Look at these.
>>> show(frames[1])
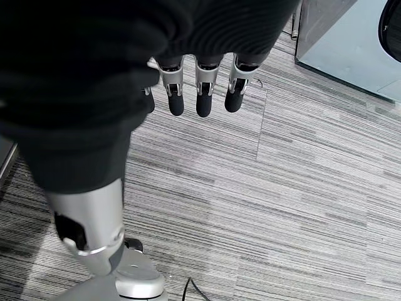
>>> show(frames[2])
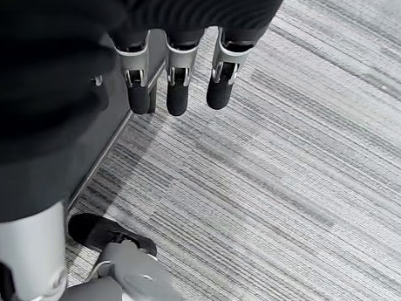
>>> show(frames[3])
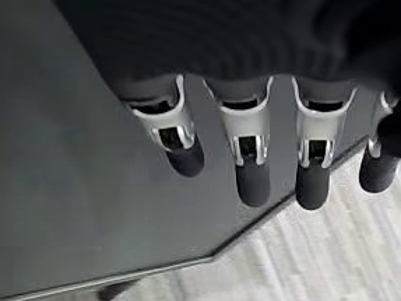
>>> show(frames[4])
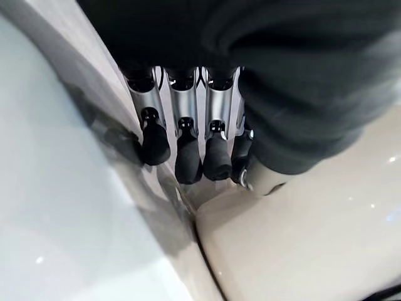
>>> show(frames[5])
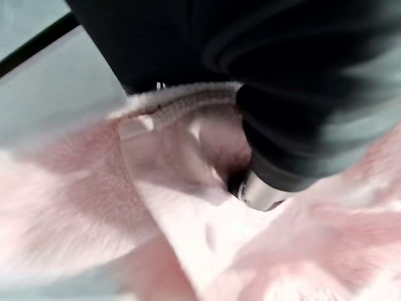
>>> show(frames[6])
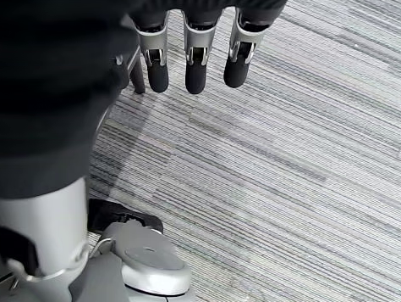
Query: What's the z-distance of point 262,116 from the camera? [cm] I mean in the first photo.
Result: 75.3 cm.
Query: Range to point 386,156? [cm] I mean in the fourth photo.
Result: The camera is 11.4 cm from point 386,156.
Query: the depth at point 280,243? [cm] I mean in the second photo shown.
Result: I'd say 58.8 cm.
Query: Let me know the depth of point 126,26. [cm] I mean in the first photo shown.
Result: Looks like 5.0 cm.
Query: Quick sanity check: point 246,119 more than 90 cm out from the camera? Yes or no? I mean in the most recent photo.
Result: No.
